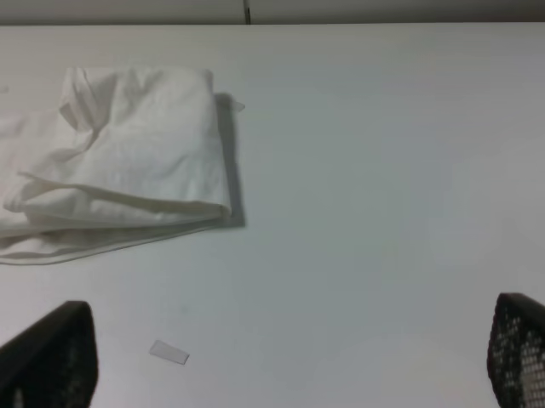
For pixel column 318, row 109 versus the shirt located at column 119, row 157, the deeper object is pixel column 318, row 109.
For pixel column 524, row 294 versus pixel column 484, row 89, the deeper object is pixel column 484, row 89.
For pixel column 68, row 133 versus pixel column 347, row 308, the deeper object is pixel column 68, row 133.
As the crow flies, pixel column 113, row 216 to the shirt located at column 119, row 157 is seven centimetres.
